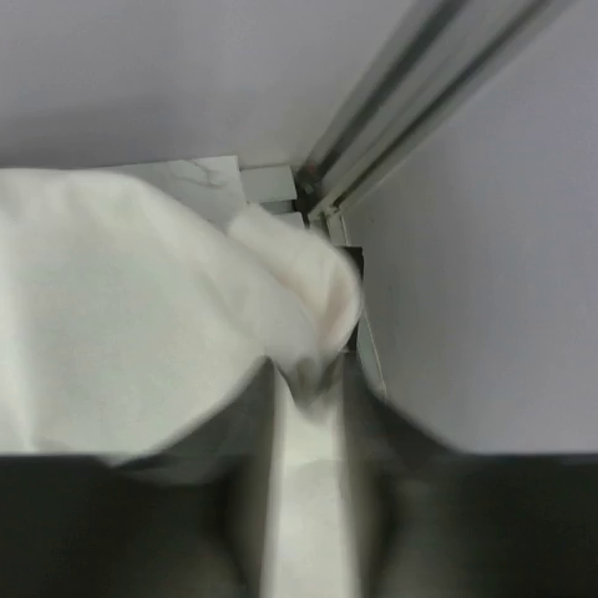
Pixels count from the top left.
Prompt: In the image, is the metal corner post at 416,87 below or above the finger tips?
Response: above

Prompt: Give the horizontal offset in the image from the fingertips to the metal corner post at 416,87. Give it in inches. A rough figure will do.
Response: right by 2

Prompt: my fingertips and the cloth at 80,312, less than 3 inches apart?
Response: no

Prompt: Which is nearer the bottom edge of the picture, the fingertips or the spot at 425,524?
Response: the spot at 425,524

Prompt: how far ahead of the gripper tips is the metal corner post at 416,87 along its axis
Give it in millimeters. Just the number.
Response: 112

